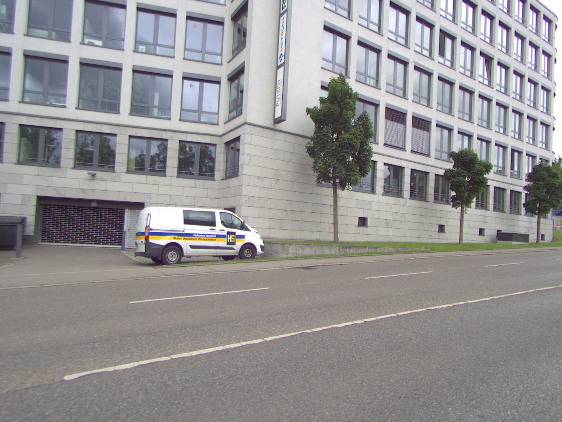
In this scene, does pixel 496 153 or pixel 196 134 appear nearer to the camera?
pixel 196 134

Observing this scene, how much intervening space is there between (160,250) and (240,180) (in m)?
6.60

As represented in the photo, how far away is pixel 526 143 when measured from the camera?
33917mm

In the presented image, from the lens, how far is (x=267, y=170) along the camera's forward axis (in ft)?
59.2

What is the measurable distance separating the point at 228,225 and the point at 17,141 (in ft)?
44.8

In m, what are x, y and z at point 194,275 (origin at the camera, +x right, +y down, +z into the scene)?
(-2.37, 1.71, 9.40)

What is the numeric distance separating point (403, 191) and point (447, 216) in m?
5.40

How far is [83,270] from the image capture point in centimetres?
952

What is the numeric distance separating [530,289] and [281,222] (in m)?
11.9

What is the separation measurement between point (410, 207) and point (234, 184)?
1322cm

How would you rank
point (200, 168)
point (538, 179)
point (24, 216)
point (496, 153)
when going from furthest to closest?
point (496, 153) > point (538, 179) > point (200, 168) > point (24, 216)

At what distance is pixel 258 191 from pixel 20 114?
12839mm

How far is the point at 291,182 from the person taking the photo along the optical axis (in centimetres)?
1888

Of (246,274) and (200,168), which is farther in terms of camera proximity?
(200,168)

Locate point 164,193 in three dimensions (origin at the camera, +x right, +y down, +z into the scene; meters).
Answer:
(-6.49, -0.93, 18.96)

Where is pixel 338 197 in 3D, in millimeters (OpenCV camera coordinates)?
(3391, -749, 20752)

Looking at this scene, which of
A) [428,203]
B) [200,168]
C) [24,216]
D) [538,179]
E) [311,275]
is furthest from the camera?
[538,179]

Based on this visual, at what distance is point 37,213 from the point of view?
17927 millimetres

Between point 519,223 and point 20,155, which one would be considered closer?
point 20,155

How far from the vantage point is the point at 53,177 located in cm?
1758

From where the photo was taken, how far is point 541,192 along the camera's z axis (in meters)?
28.6

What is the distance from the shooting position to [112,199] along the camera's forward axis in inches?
736

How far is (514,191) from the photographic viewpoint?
33.1 metres
